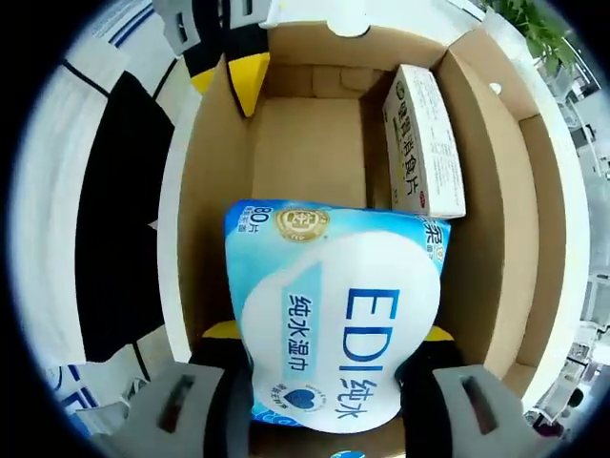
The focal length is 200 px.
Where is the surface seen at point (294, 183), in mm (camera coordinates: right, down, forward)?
(-21, -41, 159)

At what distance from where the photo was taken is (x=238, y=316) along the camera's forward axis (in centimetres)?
6.8

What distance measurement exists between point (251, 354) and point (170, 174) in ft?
0.639

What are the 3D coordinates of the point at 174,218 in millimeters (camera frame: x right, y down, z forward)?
(-143, -15, 159)

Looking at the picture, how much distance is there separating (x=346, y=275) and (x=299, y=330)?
0.026m

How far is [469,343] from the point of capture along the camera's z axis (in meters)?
0.085

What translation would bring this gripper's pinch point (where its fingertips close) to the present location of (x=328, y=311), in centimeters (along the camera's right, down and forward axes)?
(-0.9, -3.0, -6.4)

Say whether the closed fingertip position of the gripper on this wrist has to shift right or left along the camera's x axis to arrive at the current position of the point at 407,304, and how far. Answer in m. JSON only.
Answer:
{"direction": "right", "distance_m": 0.019}

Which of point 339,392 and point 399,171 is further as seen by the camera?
point 399,171

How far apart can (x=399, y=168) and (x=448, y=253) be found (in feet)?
0.237

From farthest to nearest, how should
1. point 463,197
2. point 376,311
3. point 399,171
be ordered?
point 399,171 → point 463,197 → point 376,311

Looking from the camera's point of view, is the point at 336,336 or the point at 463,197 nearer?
the point at 336,336

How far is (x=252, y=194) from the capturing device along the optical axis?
157 millimetres

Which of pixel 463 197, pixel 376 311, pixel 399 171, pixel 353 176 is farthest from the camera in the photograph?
pixel 353 176

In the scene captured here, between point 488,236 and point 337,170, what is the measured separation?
123 millimetres

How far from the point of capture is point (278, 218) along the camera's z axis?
7.1 cm

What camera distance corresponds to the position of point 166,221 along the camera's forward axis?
0.158m

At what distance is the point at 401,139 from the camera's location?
0.129 m

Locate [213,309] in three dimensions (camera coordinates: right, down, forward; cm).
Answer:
(-5.8, 4.1, 9.2)

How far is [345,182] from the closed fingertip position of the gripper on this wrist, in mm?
103

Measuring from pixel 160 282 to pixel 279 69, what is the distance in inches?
9.04

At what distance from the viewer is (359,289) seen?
63 mm

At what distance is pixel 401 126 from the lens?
125 mm

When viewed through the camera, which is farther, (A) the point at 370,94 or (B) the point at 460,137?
(A) the point at 370,94

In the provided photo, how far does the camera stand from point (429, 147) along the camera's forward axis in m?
0.098

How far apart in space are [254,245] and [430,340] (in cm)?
8.7

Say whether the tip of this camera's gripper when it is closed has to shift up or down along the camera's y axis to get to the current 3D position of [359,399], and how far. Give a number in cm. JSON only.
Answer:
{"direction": "down", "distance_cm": 1.8}
